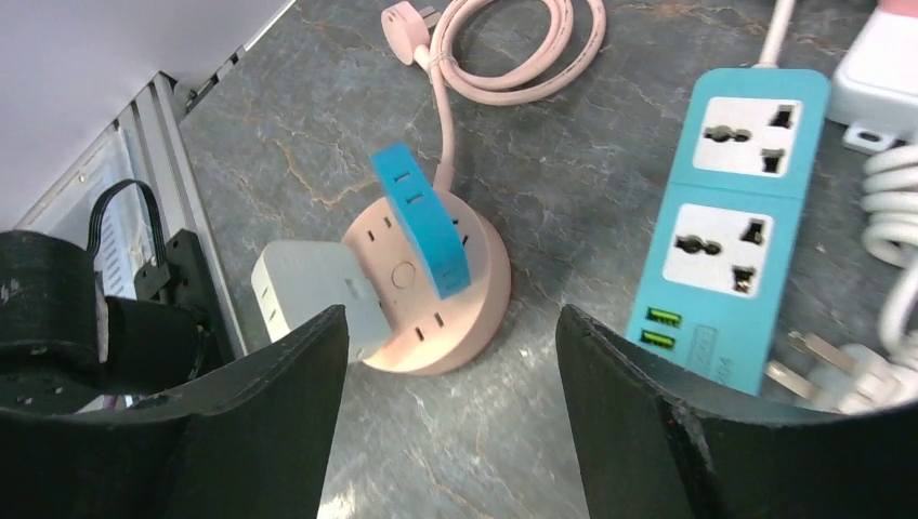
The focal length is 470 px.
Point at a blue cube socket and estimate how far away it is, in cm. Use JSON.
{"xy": [422, 215], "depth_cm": 18.5}
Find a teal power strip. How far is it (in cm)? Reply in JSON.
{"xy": [703, 321], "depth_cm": 17.9}
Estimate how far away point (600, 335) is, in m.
0.112
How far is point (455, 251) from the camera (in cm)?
18.6
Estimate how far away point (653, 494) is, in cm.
7.6
